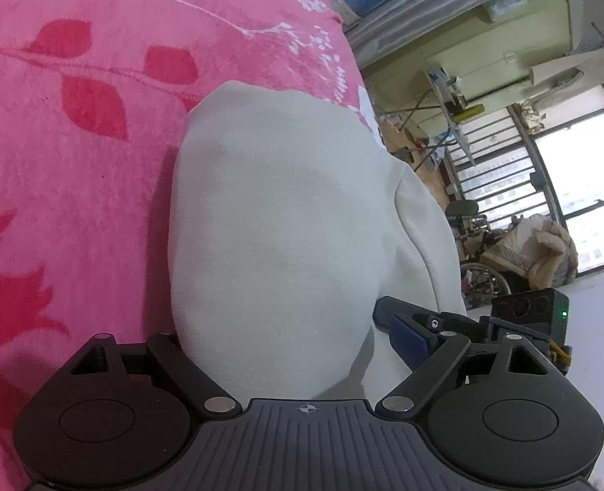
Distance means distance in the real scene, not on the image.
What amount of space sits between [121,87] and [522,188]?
313.5 cm

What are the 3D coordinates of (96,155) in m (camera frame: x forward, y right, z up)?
(0.133, -0.114, 0.050)

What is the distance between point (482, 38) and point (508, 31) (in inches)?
7.95

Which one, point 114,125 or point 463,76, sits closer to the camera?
point 114,125

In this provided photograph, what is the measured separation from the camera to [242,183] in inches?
4.78

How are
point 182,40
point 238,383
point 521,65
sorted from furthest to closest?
point 521,65
point 182,40
point 238,383

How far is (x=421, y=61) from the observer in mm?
1579

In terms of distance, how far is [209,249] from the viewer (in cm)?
11.0

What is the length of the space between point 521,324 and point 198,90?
335 mm

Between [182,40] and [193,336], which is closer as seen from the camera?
[193,336]

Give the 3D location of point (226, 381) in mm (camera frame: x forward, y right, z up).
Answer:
(95, -27, -47)

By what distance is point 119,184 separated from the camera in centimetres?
14.1

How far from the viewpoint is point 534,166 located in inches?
86.57

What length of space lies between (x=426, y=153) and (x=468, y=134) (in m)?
0.786

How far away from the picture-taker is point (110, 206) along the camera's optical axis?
5.29 inches

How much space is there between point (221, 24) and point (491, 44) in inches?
80.46

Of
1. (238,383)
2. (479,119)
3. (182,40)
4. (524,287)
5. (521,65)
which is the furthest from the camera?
(479,119)

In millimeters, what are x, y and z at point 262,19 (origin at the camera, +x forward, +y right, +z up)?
(287, -49, 272)

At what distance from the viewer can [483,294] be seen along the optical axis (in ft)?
5.158

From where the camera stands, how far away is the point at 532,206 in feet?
7.313

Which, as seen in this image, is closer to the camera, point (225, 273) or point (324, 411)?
point (324, 411)

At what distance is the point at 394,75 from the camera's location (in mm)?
1714

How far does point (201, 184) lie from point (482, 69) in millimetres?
2353
